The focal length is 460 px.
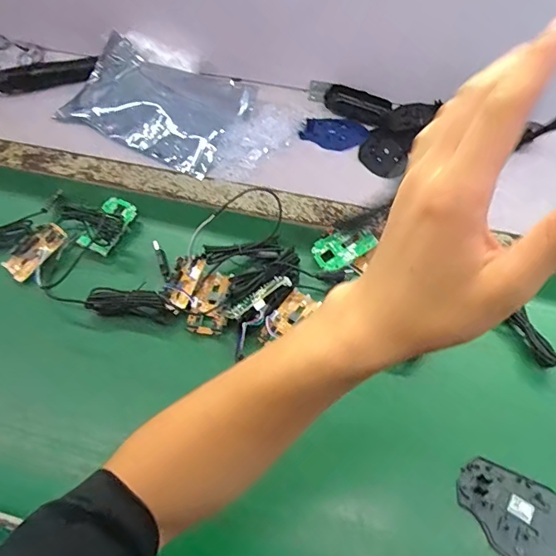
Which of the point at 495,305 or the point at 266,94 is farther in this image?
the point at 266,94

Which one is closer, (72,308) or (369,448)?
(369,448)

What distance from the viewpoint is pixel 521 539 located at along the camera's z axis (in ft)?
1.372

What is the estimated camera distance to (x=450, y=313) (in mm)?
208

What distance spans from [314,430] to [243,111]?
511mm

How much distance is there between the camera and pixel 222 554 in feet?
1.460

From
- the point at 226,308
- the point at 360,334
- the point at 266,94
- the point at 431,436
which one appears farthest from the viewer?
the point at 266,94

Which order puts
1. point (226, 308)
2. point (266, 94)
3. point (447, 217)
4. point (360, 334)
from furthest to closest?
point (266, 94)
point (226, 308)
point (360, 334)
point (447, 217)

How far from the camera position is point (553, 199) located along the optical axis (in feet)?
2.265

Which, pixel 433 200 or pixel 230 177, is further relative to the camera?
pixel 230 177

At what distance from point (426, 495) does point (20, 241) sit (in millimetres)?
591

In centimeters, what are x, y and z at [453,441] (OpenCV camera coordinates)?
(17.8, 16.5, 46.5)

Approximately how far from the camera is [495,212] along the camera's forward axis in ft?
2.390

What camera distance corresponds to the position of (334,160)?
728 mm

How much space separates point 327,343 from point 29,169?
2.312 ft

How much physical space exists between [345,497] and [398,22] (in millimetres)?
898

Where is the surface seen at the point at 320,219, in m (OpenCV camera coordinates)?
(0.060, -0.082, 0.634)

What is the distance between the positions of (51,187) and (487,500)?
72.4 cm

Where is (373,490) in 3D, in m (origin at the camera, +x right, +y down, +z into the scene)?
(0.095, 0.208, 0.464)

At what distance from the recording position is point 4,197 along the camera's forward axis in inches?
29.77

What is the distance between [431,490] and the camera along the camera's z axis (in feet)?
1.487

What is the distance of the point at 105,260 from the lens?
644 mm

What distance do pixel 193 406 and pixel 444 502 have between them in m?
0.287
